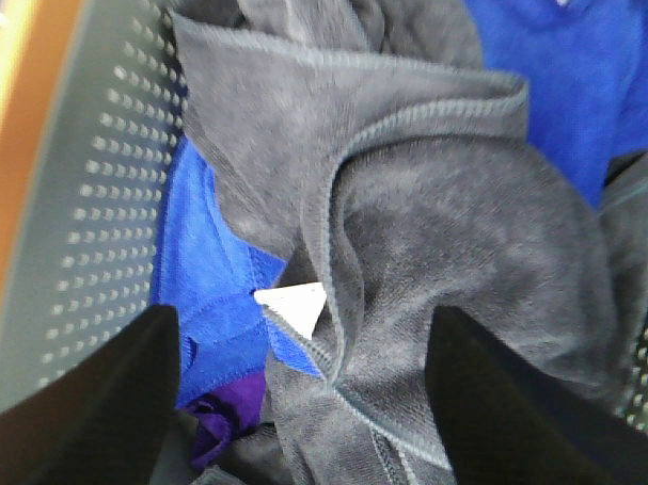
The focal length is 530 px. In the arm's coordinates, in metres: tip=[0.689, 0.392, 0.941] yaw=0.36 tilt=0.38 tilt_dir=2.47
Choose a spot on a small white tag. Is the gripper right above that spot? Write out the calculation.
Small white tag: pixel (297, 307)
Spot straight below the gripper: (331, 301)
Offset right in the picture ~ -0.016 m
Offset up in the picture ~ -0.009 m
Picture right, in the arm's axes = (cos(yaw), sin(yaw)) = (cos(0.36), sin(0.36)) = (0.936, 0.352)
Picture up, in the arm's axes = (-sin(yaw), cos(yaw)) = (-0.352, 0.936)
Move = offset right * picture right + offset up * picture up = -0.016 * (0.936, 0.352) + (-0.009) * (-0.352, 0.936) = (-0.012, -0.014) m
Goal = tip + move = (0.689, 0.392) + (-0.012, -0.014) = (0.677, 0.378) m
Distance to move = sqrt((-0.012)**2 + (-0.014)**2) = 0.018 m
Lined up (within 0.02 m)? 0.018 < 0.02, so yes
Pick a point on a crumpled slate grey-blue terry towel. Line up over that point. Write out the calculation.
Crumpled slate grey-blue terry towel: pixel (445, 241)
Spot straight below the gripper: (331, 301)
Offset right in the picture ~ 0.038 m
Offset up in the picture ~ 0.017 m
Picture right, in the arm's axes = (cos(yaw), sin(yaw)) = (cos(0.36), sin(0.36)) = (0.936, 0.352)
Picture up, in the arm's axes = (-sin(yaw), cos(yaw)) = (-0.352, 0.936)
Move = offset right * picture right + offset up * picture up = 0.038 * (0.936, 0.352) + 0.017 * (-0.352, 0.936) = (0.030, 0.029) m
Goal = tip + move = (0.689, 0.392) + (0.030, 0.029) = (0.719, 0.421) m
Distance to move = sqrt(0.030**2 + 0.029**2) = 0.042 m
Lined up before the move (within 0.02 m)? 0.042 >= 0.02, so no
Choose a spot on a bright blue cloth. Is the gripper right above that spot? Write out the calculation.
Bright blue cloth: pixel (205, 283)
Spot straight below the gripper: (331, 301)
Offset right in the picture ~ -0.087 m
Offset up in the picture ~ -0.019 m (measured in the arm's xy plane; from this camera angle, the point appears above the landing spot)
Picture right, in the arm's axes = (cos(yaw), sin(yaw)) = (cos(0.36), sin(0.36)) = (0.936, 0.352)
Picture up, in the arm's axes = (-sin(yaw), cos(yaw)) = (-0.352, 0.936)
Move = offset right * picture right + offset up * picture up = -0.087 * (0.936, 0.352) + (-0.019) * (-0.352, 0.936) = (-0.075, -0.048) m
Goal = tip + move = (0.689, 0.392) + (-0.075, -0.048) = (0.614, 0.344) m
Distance to move = sqrt((-0.075)**2 + (-0.048)**2) = 0.089 m
Lined up (within 0.02 m)? 0.089 >= 0.02, so no
